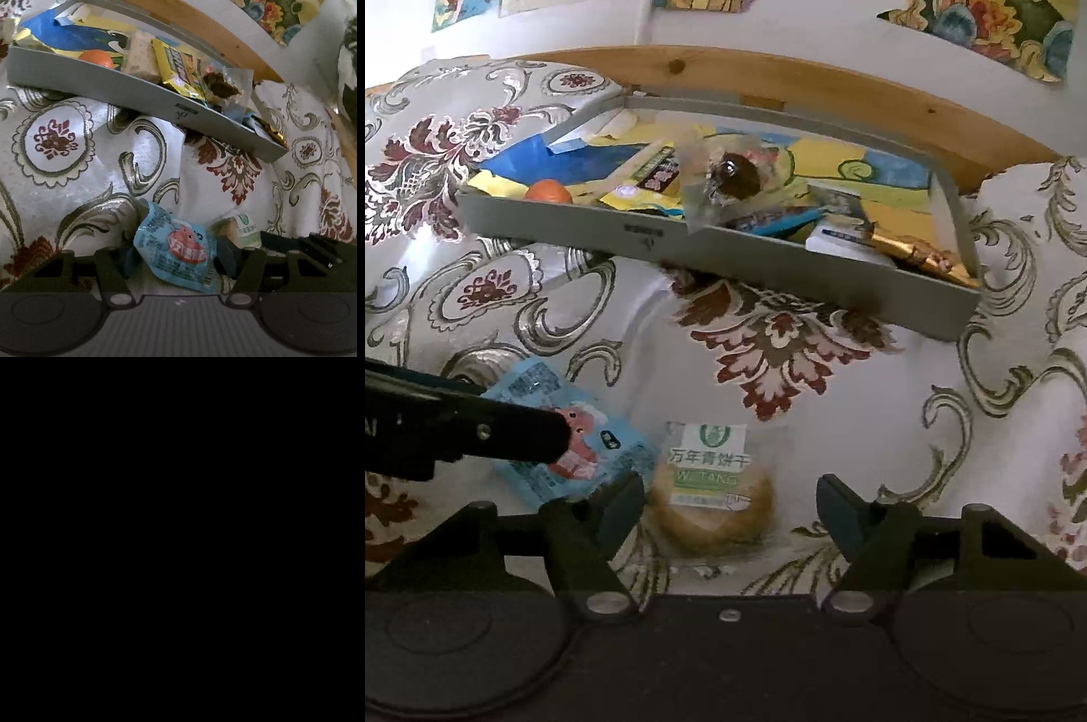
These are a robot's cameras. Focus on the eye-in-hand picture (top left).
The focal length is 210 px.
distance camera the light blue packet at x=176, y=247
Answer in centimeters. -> 14.4 centimeters
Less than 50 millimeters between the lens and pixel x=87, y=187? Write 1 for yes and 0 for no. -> 0
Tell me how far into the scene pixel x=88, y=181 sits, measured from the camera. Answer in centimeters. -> 12.3 centimeters
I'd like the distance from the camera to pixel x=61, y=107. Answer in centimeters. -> 13.8 centimeters
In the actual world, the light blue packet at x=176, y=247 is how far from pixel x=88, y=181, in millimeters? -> 78 millimeters
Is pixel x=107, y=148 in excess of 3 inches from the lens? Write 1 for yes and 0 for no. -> 1
